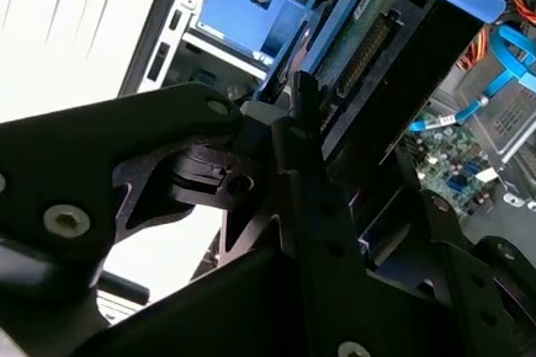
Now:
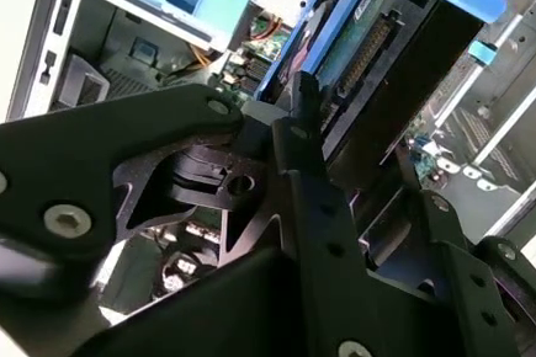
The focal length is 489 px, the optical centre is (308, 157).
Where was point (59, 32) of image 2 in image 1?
[153, 78]
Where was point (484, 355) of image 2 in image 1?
on the gripper
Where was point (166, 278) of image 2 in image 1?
hidden
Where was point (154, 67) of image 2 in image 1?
hidden
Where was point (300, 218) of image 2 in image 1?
on the gripper
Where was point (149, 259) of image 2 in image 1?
hidden
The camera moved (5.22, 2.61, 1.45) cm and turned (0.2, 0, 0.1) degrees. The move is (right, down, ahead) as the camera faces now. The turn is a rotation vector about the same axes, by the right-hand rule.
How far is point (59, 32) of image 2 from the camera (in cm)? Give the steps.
Match in image 1: (153, 78)
Lens distortion: small
With the camera's turn undone = (153, 78) rotated by (-0.2, 0, -0.1) degrees = (153, 80)
Parallax in x = 153 − 59 = 94 px
Pixels from centre = 153 − 308 = -155 px
Depth = (focal length × move right − pixels from centre × move ahead) / parallax = (489 × 5.22 − (-155) × 1.45) / 94 = (2552.58 − (-224.75)) / 94 = 2777.33 / 94 = 29.5 cm
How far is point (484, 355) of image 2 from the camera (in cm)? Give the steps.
Match in image 1: it moves with the camera, so can't triangulate
Depth by eye ≈ 7.8 cm
